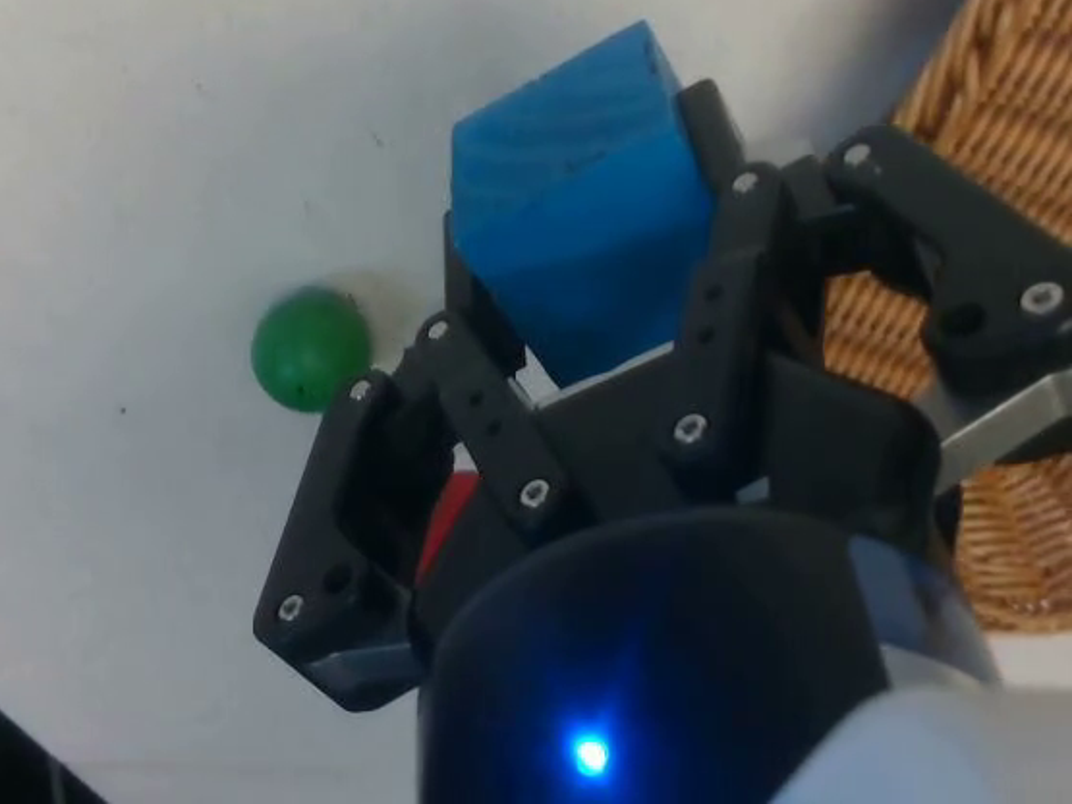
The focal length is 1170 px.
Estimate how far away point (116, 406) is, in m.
0.47
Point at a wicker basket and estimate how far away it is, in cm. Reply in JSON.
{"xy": [1001, 103], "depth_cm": 35.7}
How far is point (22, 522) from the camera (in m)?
0.52
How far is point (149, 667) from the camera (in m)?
0.60
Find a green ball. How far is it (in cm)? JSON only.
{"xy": [313, 341], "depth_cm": 40.3}
